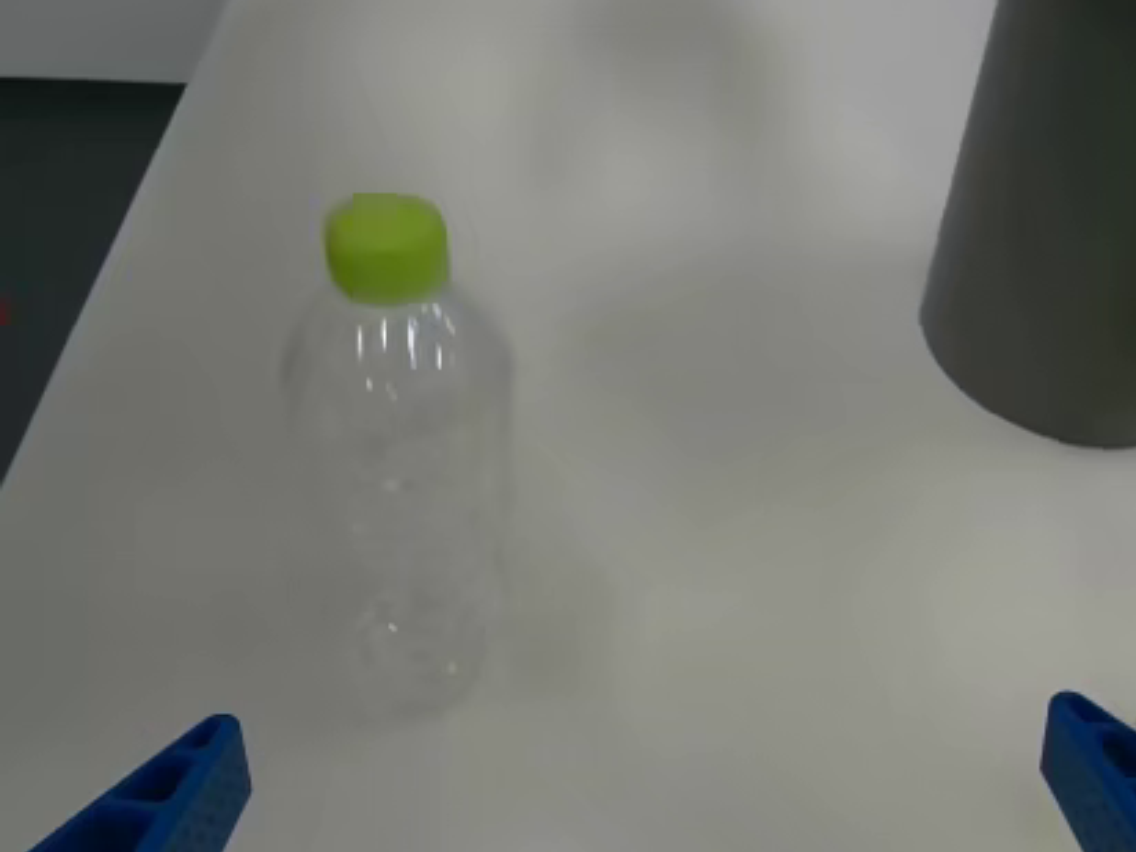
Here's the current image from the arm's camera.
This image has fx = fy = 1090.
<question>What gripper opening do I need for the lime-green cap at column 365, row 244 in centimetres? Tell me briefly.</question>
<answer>Something like 3.0 centimetres.</answer>
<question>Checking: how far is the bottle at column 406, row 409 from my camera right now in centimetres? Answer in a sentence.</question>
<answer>The bottle at column 406, row 409 sits about 29.6 centimetres away.</answer>
